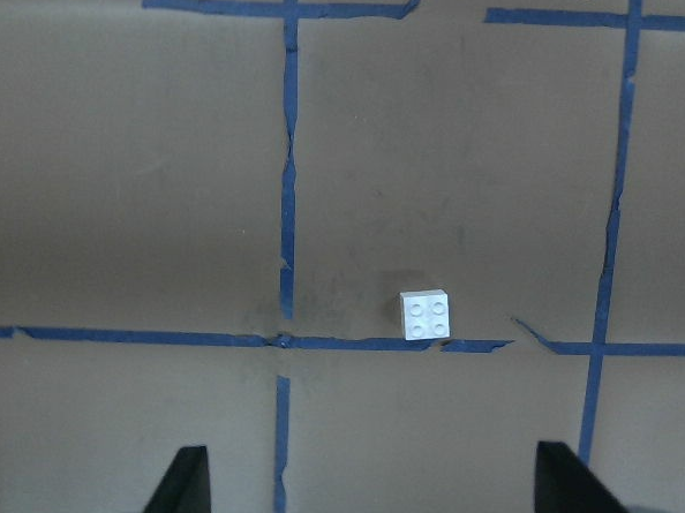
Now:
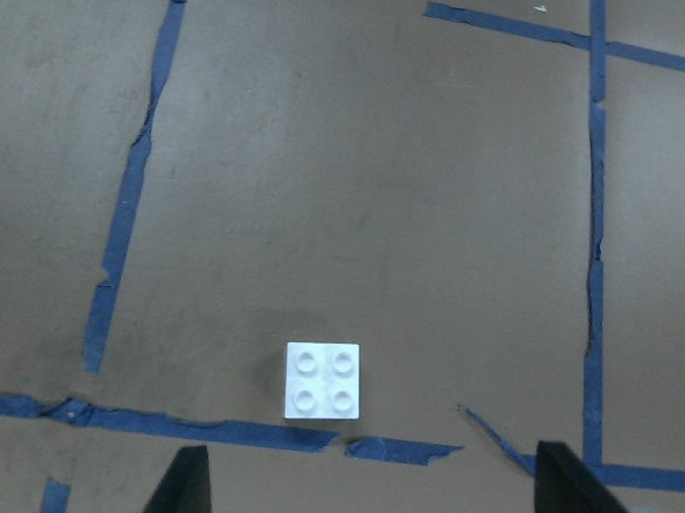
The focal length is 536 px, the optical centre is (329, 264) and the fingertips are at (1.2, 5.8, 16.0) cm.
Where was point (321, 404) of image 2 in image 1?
[427, 331]
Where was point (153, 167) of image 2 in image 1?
[300, 187]
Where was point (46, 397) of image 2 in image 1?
[267, 335]
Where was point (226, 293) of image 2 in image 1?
[359, 264]
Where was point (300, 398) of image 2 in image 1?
[414, 329]
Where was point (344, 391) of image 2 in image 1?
[440, 323]
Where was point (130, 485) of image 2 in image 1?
[322, 376]
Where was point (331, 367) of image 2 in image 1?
[431, 310]
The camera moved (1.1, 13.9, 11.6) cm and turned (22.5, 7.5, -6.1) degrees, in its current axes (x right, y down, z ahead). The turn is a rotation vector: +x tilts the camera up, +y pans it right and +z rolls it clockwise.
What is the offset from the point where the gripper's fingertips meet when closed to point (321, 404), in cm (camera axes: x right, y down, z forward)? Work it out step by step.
Same point in image 1: (427, 331)
Lens distortion: small
With the camera's turn undone = (427, 331) rotated by (-22.5, -7.5, 6.1) degrees = (343, 574)
Disparity in y = 574 - 404 = 170 px
Pixels from centre = 574 - 264 = 310 px
Depth = (focal length × move down - pixels from centre × move ahead) / disparity = (536 × 13.9 - 310 × 11.6) / 170 = (7450.4 - 3596) / 170 = 3854.4 / 170 = 22.7 cm
Right of the camera = (x - centre x) × depth / focal length = (321 - 329) × 22.7 / 536 = -0.3 cm
Down from the camera = (y - centre y) × depth / focal length = (404 - 264) × 22.7 / 536 = 5.9 cm
From the fingertips = (right, down, depth) - fingertips = (-0.3, 5.9, 22.7) - (1.2, 5.8, 16.0) = (-1.5, 0.1, 6.7) cm
Is that point where the fingertips would close? no
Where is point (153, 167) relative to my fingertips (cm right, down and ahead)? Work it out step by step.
Same point in image 1: (300, 187)
Lens distortion: small
With the camera's turn undone = (300, 187) rotated by (-22.5, -7.5, 6.1) degrees = (224, 395)
Disparity in y = 395 - 167 = 228 px
Pixels from centre = 395 - 264 = 131 px
Depth = (focal length × move down - pixels from centre × move ahead) / disparity = (536 × 13.9 - 131 × 11.6) / 228 = (7450.4 - 1519.6) / 228 = 5930.8 / 228 = 26.0 cm
Right of the camera = (x - centre x) × depth / focal length = (153 - 329) × 26.0 / 536 = -8.5 cm
Down from the camera = (y - centre y) × depth / focal length = (167 - 264) × 26.0 / 536 = -4.7 cm
From the fingertips = (right, down, depth) - fingertips = (-8.5, -4.7, 26.0) - (1.2, 5.8, 16.0) = (-9.7, -10.5, 10.0) cm
Is that point where the fingertips would close? no
